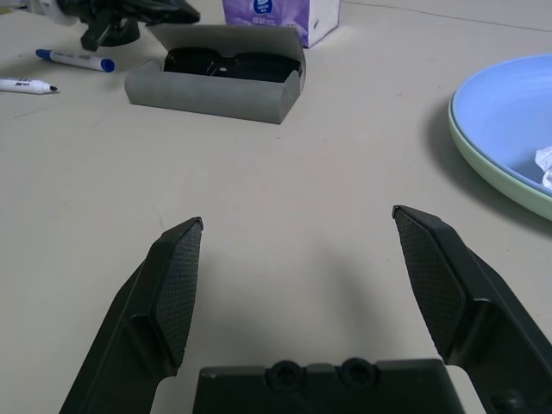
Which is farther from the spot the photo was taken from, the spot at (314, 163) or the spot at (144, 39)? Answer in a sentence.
The spot at (144, 39) is further.
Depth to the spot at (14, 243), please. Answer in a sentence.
It's 8.2in away.
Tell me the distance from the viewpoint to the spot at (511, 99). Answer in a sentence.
It's 10.5in away.
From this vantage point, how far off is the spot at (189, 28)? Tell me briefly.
About 13.1in.
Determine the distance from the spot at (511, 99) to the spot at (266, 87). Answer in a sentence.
My estimate is 7.7in.
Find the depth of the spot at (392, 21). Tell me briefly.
18.2in from the camera.
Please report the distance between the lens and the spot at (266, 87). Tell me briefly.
Roughly 10.9in from the viewpoint.
